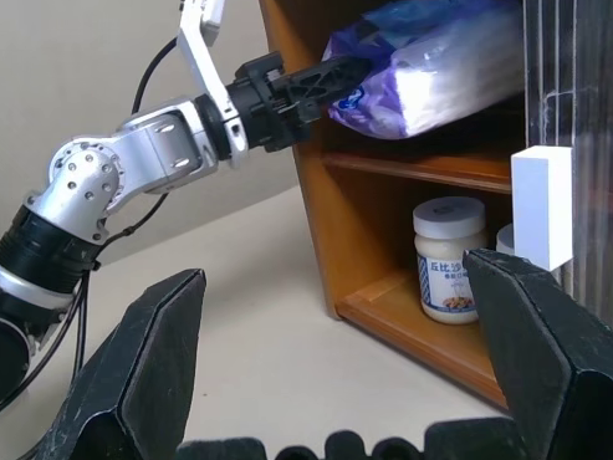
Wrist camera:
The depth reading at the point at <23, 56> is 669 millimetres.
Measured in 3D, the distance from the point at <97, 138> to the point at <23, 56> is 503 millimetres.
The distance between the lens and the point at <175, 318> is 89 millimetres.
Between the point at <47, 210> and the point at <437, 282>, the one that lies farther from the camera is the point at <437, 282>.
